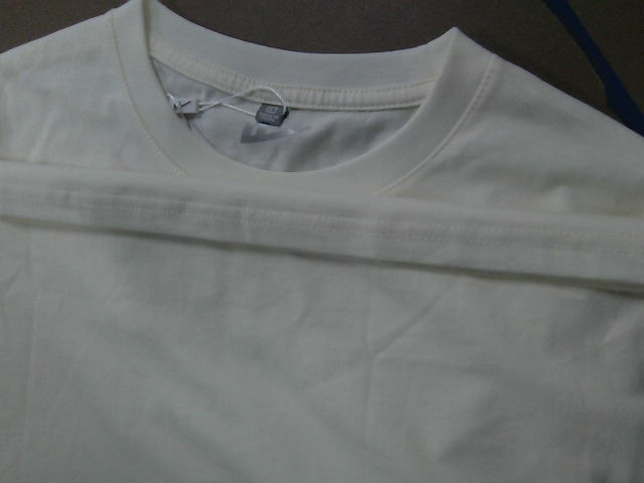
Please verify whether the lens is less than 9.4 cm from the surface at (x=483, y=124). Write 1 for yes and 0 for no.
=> 0
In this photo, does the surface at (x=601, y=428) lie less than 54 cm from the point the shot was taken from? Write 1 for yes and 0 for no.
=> 1
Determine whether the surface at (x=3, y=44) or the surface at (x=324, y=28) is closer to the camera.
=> surface at (x=324, y=28)
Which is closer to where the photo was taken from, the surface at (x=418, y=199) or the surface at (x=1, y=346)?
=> surface at (x=418, y=199)
